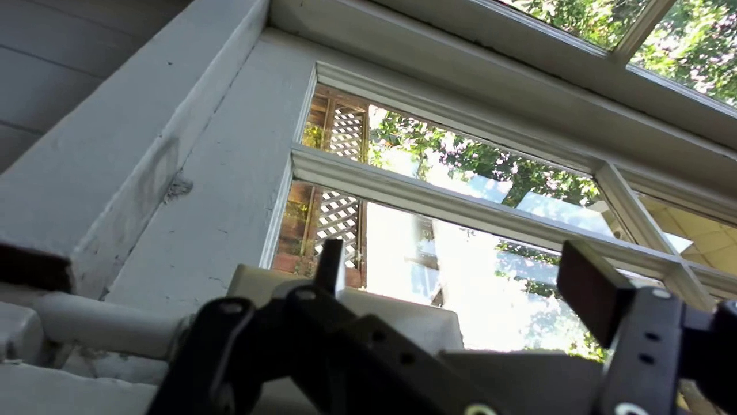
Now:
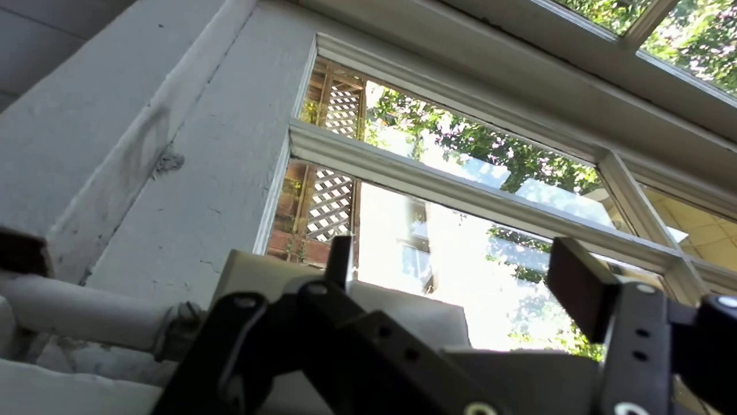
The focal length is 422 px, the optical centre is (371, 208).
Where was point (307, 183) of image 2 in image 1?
[314, 205]
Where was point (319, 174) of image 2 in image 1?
[325, 196]
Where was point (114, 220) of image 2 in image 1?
[129, 242]
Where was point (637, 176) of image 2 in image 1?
[635, 185]
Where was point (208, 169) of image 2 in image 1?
[216, 192]
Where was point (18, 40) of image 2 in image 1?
[41, 81]
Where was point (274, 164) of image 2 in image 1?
[277, 186]
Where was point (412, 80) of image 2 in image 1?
[409, 102]
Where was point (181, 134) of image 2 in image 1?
[190, 161]
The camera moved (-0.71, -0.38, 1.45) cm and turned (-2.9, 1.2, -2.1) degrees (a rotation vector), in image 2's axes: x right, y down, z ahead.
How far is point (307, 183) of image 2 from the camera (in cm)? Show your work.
Match in image 1: (314, 205)
Lens distortion: small
With the camera's turn undone = (314, 205) rotated by (2.9, -1.2, 2.1) degrees = (305, 181)
Disparity in x = 305 − 307 = -2 px, too small to triangulate
Estimated depth ≈ 32.7 cm
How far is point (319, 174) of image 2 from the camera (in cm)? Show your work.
Match in image 1: (325, 196)
Lens distortion: small
With the camera's turn undone = (325, 196) rotated by (2.9, -1.2, 2.1) degrees = (317, 173)
Disparity in x = 317 − 319 = -2 px, too small to triangulate
Estimated depth ≈ 33.8 cm
